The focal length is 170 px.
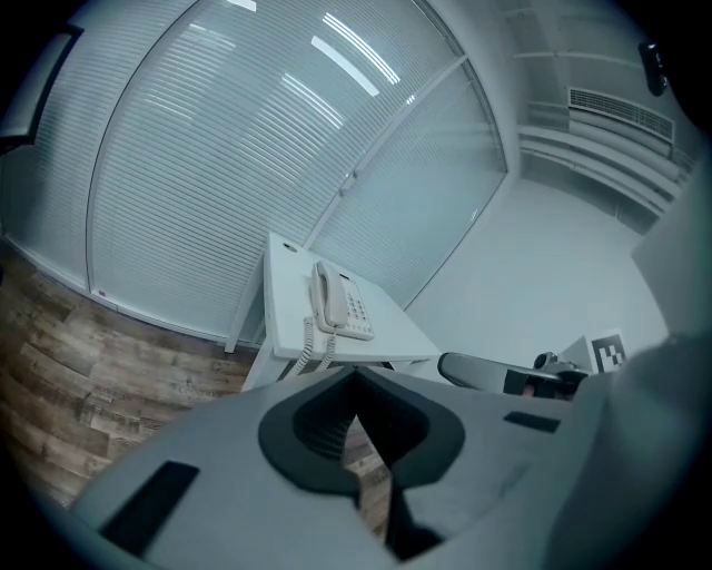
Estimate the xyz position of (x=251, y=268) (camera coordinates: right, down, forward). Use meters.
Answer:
(-0.504, -0.081, 0.740)

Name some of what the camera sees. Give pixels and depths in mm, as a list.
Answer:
- telephone [336,302]: 352 mm

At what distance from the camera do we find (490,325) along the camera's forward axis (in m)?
1.010

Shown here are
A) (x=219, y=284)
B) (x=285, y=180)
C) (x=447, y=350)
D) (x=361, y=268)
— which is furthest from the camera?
(x=447, y=350)

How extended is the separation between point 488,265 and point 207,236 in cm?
175.0

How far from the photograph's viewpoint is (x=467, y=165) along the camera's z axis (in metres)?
0.905

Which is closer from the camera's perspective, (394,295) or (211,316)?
(211,316)

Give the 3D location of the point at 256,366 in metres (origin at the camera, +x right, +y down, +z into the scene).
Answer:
(-0.211, 0.173, 0.307)

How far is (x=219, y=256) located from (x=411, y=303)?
4.668 ft

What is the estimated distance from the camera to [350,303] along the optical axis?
42.8 cm

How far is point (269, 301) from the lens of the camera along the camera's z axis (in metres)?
0.324

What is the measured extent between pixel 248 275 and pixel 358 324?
2.159 ft

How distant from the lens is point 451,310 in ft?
4.026

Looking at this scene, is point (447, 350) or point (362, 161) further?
point (447, 350)

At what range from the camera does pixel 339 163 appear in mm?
645

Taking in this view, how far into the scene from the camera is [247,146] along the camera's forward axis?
46.0cm

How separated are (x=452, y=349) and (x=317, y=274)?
123.0 centimetres

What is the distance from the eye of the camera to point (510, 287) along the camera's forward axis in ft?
3.175
